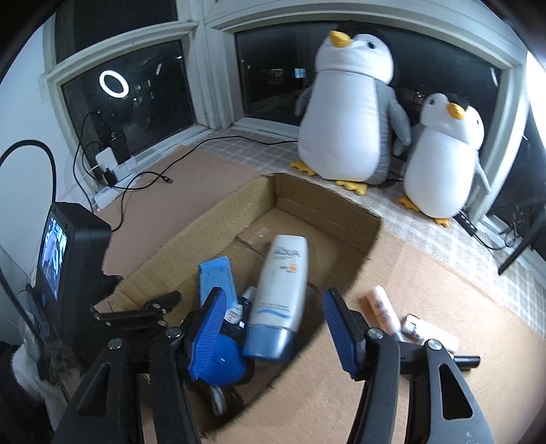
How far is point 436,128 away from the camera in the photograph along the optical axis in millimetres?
205

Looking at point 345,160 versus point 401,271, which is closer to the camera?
point 401,271

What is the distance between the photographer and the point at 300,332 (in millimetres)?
192

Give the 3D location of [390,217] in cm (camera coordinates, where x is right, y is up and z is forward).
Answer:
(18.4, 3.1, 29.7)

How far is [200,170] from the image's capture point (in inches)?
16.42

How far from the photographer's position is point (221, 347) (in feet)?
0.538

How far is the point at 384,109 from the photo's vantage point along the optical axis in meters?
0.247

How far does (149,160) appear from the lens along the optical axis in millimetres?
474

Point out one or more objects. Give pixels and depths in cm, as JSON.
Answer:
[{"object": "pink tube", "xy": [382, 307], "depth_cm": 18.8}]

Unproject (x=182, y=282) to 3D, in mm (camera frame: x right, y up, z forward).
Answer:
(-111, -55, 236)

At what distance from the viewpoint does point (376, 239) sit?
0.191m

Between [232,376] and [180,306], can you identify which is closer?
[232,376]

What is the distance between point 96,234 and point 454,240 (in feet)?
1.426

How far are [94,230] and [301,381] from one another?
0.204 metres

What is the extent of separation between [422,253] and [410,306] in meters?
0.086

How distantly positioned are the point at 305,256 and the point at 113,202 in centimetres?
44.4

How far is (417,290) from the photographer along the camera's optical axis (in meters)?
0.212

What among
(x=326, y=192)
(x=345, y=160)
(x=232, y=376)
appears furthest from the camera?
(x=345, y=160)
